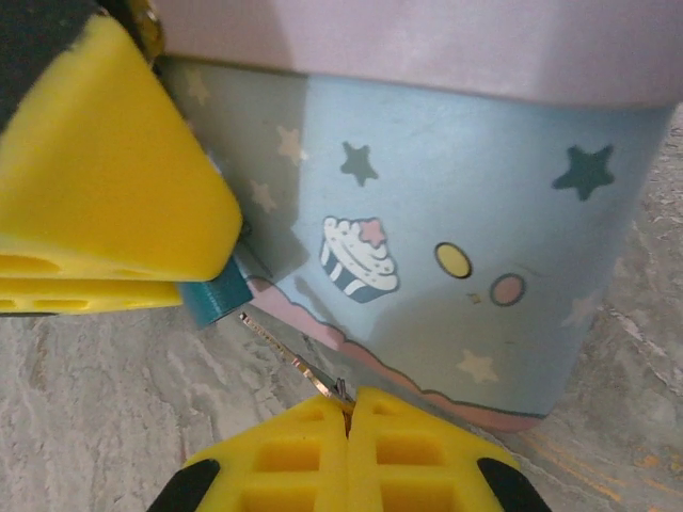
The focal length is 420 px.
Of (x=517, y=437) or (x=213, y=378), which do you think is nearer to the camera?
(x=517, y=437)

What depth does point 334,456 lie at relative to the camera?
6.5cm

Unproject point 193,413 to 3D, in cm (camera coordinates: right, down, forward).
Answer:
(-5.3, 5.5, 14.6)

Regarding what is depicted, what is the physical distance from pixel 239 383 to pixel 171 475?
35 mm

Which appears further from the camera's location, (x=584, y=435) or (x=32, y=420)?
(x=32, y=420)

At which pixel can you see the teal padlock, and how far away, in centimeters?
(217,301), 8.0 centimeters

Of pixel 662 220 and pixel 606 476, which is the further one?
pixel 662 220

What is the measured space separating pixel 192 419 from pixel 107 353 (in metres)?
0.056

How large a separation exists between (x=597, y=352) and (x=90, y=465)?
0.171 metres

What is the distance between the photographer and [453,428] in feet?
0.237

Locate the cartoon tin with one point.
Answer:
(459, 214)

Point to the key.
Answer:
(289, 357)

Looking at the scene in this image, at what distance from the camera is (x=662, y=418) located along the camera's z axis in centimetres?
10.8

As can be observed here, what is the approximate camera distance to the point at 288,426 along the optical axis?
7.4 centimetres

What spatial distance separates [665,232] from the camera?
0.451 ft

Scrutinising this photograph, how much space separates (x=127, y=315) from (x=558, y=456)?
0.171 meters

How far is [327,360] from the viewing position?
144 mm

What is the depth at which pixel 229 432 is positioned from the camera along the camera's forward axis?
138mm

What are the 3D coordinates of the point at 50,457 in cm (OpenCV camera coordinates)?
(-10.7, 7.4, 15.1)

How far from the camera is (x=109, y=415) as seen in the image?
15.5 centimetres
